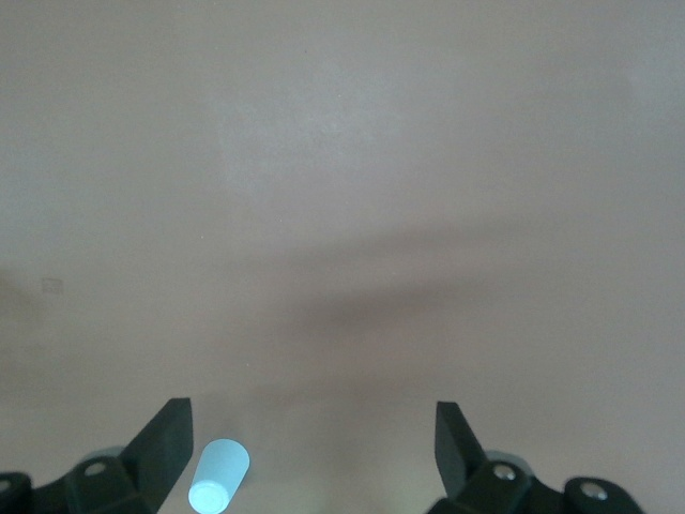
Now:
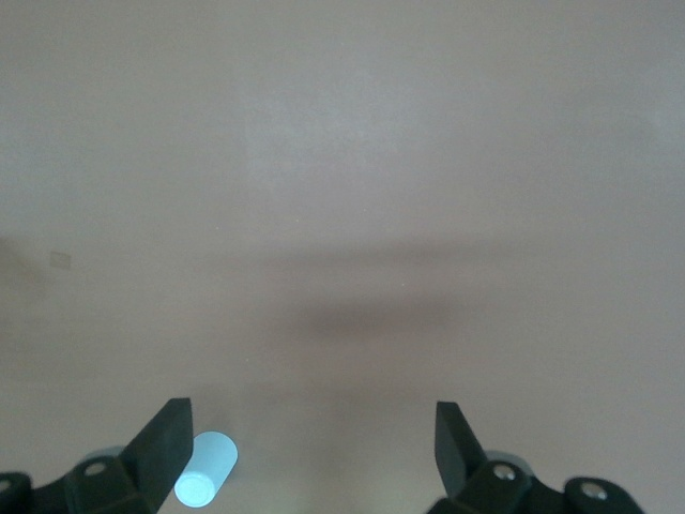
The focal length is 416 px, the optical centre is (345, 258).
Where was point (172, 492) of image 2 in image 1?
[185, 499]
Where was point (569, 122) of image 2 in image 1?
[545, 90]
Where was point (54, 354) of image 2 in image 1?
[57, 379]
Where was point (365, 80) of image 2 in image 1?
[332, 72]
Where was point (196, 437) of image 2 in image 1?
[206, 446]
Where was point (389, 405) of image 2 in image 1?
[394, 396]
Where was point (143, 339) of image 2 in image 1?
[143, 355]
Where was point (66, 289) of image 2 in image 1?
[62, 313]
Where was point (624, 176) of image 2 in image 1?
[608, 139]
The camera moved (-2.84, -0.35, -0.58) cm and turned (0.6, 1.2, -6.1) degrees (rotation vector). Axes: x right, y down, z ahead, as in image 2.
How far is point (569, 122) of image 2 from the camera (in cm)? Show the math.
Match in image 1: (545, 90)
Lens distortion: small
With the camera's turn undone = (545, 90) rotated by (-0.6, -1.2, 6.1) degrees = (550, 118)
Shift in x = 550 - 569 = -19 px
Pixels from centre = 550 - 345 = 205 px
Depth = (focal length * move right - pixels from centre * move ahead) / shift = (416 * (-2.84) - 205 * (-0.58)) / (-19) = (-1181.44 - (-118.9)) / (-19) = -1062.54 / (-19) = 55.9 cm
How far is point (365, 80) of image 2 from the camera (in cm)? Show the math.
Match in image 1: (332, 72)
Lens distortion: small
With the camera's turn undone = (332, 72) rotated by (-0.6, -1.2, 6.1) degrees = (343, 76)
Shift in x = 343 - 365 = -22 px
Pixels from centre = 343 - 345 = -2 px
Depth = (focal length * move right - pixels from centre * move ahead) / shift = (416 * (-2.84) - (-2) * (-0.58)) / (-22) = (-1181.44 - 1.16) / (-22) = -1182.6 / (-22) = 53.8 cm
